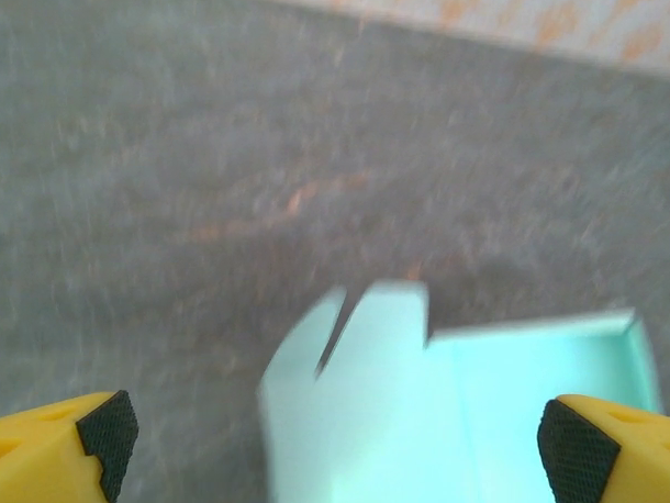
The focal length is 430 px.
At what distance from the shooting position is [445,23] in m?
0.541

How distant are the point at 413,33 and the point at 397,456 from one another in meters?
0.469

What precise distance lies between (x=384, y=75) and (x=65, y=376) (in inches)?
15.93

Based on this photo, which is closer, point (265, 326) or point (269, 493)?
point (269, 493)

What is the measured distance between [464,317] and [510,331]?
4.3cm

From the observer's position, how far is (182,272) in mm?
304

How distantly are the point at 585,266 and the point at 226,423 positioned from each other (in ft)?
1.169

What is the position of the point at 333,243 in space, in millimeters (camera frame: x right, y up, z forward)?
(-1, 7, 350)

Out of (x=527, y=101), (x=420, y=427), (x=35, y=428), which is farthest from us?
(x=527, y=101)

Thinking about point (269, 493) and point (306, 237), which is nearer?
point (269, 493)

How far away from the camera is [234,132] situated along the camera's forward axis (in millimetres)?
376

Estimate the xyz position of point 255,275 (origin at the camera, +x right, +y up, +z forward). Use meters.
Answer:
(-0.059, -0.017, 0.318)

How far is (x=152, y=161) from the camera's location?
339 mm

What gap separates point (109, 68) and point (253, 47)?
13.7 centimetres

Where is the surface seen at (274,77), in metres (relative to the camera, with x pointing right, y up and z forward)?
(-0.059, 0.170, 0.421)

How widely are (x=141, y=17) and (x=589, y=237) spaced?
492 millimetres

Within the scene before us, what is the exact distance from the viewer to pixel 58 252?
0.287 metres

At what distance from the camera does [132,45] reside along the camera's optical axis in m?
0.391

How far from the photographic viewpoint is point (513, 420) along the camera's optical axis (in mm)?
318

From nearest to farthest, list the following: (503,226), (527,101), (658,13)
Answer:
(503,226)
(527,101)
(658,13)

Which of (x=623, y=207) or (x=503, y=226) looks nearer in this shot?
(x=503, y=226)

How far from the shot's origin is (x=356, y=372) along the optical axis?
30.4 centimetres

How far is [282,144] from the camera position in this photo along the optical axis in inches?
15.11
